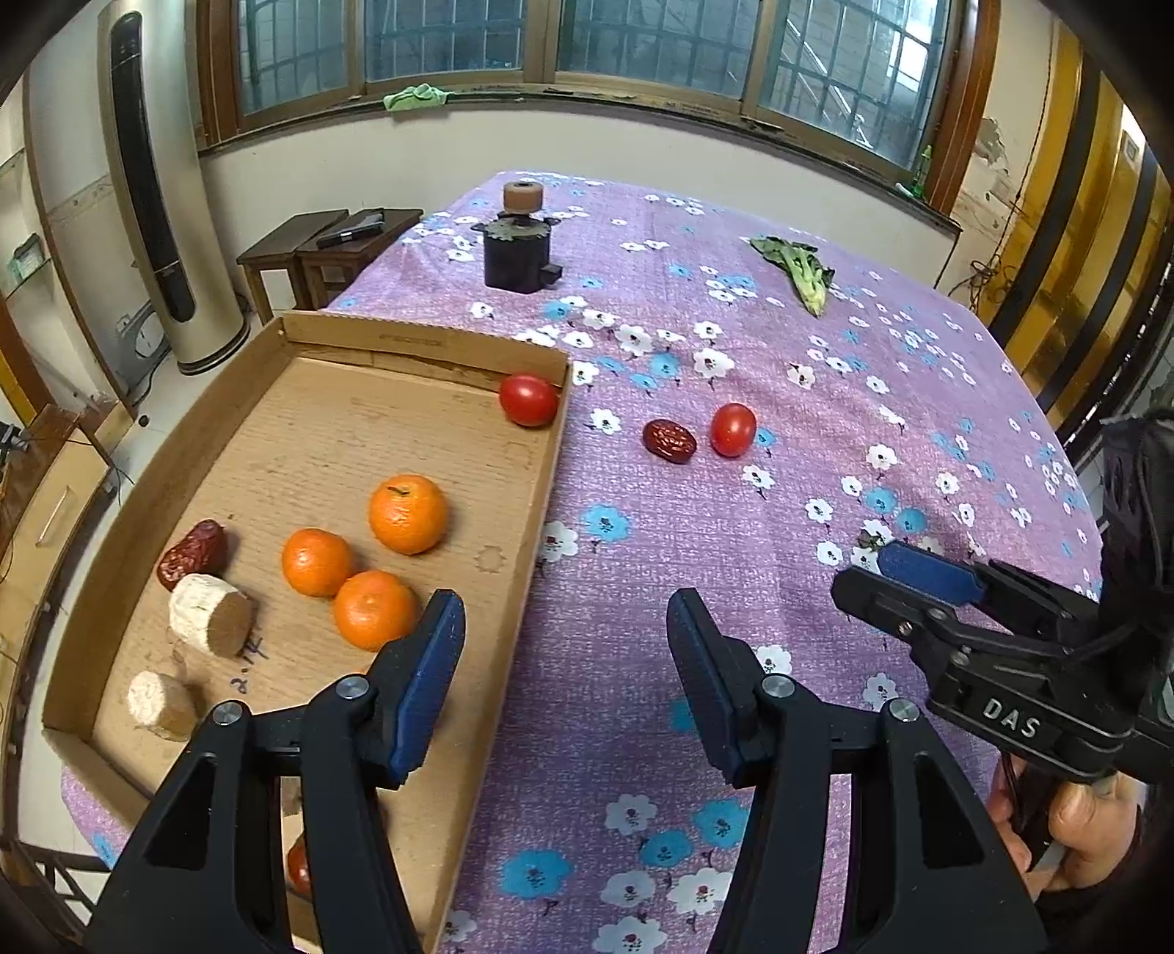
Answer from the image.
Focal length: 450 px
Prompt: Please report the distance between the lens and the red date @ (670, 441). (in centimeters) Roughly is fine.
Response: Approx. 25 cm

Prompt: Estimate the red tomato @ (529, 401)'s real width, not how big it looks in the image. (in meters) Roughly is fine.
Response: Approx. 0.03 m

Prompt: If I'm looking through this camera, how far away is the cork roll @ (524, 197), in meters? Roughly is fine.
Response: Approx. 0.31 m

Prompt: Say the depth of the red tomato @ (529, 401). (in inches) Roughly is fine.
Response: Approx. 10 in

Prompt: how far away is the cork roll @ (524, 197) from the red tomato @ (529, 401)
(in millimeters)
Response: Approx. 195 mm

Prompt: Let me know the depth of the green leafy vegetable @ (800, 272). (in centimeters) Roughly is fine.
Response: Approx. 43 cm

